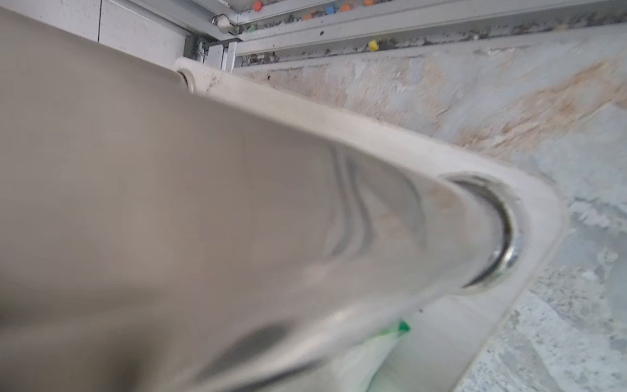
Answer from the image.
What's the 3D distance the surface at column 451, row 122 to the surface at column 625, row 102? Reply in plain English. Close to 2.1in.
Please estimate how far the surface at column 166, row 31 lies from the surface at column 512, row 8. Reply in plain English. It comes to 10.0in.
Could you figure out which of the surface at column 456, row 363 and the surface at column 625, row 102 is farther away? Reply in plain English. I think the surface at column 625, row 102.
Could you check which is nearer to the camera, the surface at column 415, row 78 or the surface at column 166, row 31? Reply in plain English. The surface at column 415, row 78 is the nearer one.
Which is farther out, the surface at column 418, row 28 or the surface at column 451, row 122? Reply in plain English. The surface at column 418, row 28 is the more distant one.
How far is the surface at column 415, row 78 from the surface at column 456, row 363? Reply in plain English. Just about 5.2in.
How much distance separates the camera from the surface at column 512, row 8? Reply in plain English. Depth: 7.0in.
